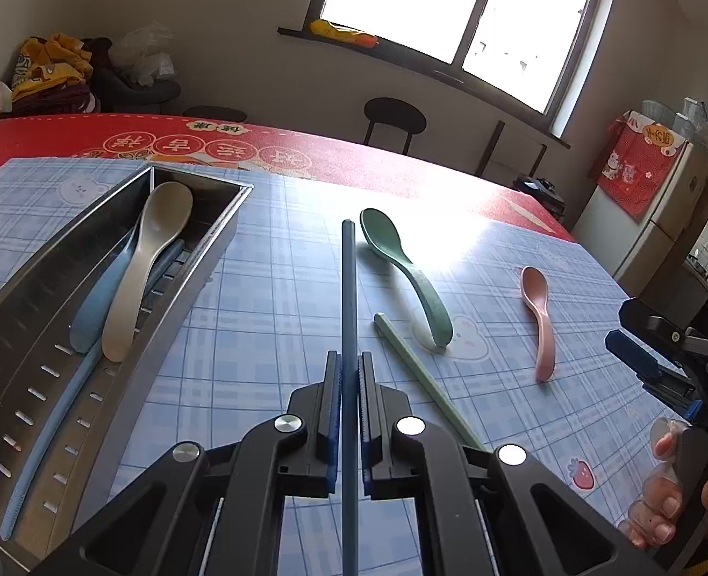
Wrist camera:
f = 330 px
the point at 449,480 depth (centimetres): 6
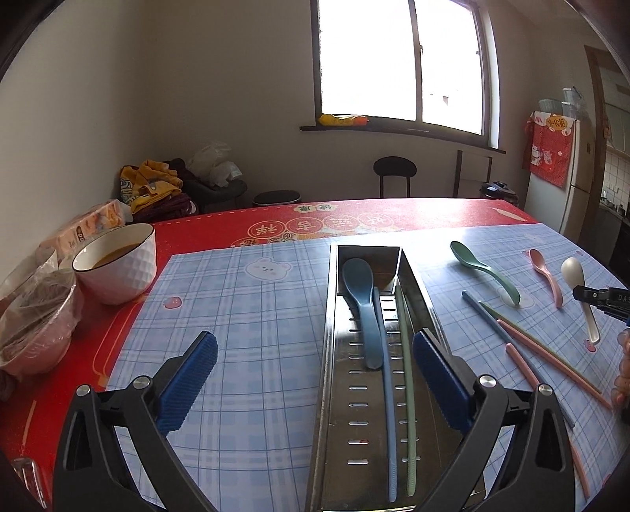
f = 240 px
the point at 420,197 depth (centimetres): 139
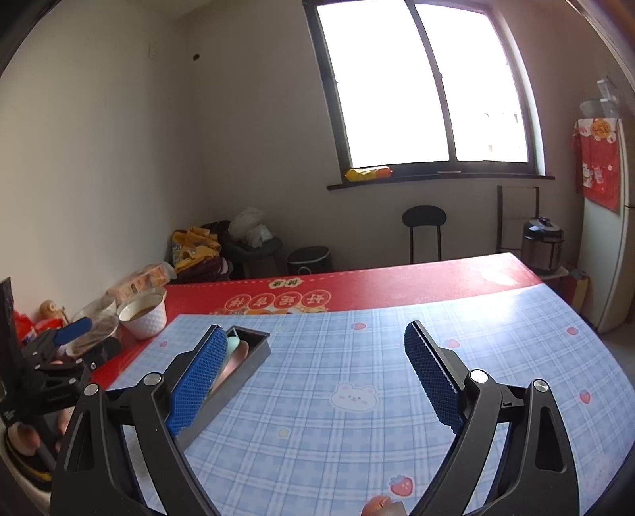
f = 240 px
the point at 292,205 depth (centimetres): 138
